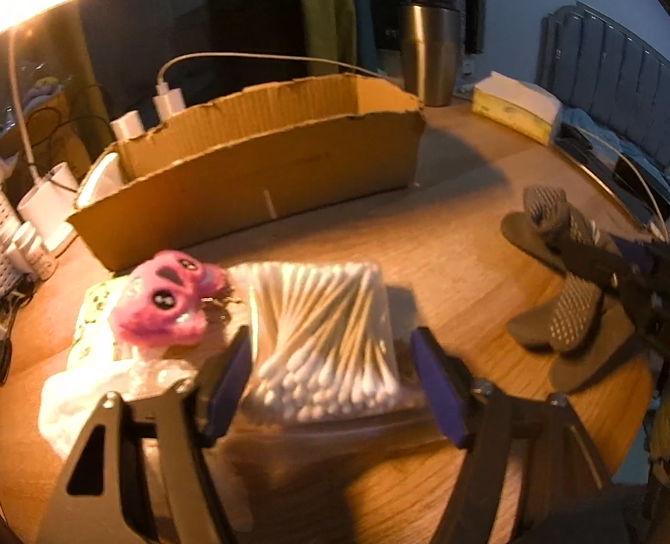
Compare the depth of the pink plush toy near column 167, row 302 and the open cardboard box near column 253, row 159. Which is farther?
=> open cardboard box
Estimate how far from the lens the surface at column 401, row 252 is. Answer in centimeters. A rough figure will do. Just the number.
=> 17
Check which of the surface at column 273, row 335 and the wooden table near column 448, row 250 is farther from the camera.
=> wooden table near column 448, row 250
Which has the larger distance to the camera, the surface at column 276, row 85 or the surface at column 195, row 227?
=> surface at column 276, row 85
